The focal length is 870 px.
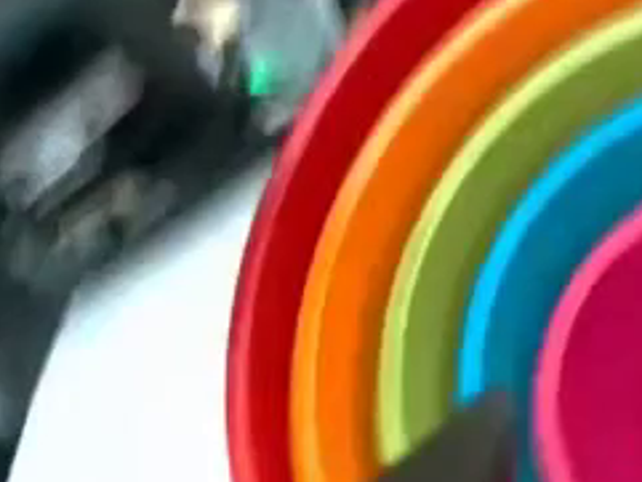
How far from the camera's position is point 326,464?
216mm

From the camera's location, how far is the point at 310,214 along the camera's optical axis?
239 millimetres

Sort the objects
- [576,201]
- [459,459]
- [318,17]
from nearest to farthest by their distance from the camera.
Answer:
1. [459,459]
2. [576,201]
3. [318,17]

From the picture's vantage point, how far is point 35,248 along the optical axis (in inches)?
9.28

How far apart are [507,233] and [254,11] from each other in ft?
0.818

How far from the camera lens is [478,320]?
21.8 cm

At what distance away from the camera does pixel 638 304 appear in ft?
0.678

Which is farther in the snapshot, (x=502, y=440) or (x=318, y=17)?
(x=318, y=17)

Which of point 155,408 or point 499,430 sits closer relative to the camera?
point 499,430

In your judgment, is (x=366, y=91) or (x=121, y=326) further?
(x=121, y=326)

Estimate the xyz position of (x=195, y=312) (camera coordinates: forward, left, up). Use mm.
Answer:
(412, 54, -33)

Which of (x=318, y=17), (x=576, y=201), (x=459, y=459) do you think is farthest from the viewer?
(x=318, y=17)

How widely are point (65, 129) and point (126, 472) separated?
21.4cm

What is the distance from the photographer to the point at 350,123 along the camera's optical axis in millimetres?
243

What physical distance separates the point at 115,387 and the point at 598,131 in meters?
0.285

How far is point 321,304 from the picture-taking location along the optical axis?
0.226 metres

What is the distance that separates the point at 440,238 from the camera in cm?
22.7

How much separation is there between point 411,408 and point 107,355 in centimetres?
25.3

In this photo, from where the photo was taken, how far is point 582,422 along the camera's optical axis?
0.203 meters

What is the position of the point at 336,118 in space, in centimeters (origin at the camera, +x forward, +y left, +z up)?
(24.4, -0.5, 3.4)

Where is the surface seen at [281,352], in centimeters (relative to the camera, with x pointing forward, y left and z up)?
(22.9, 0.9, -2.9)

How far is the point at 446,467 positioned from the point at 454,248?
0.499ft

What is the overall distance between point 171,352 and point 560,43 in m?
0.250
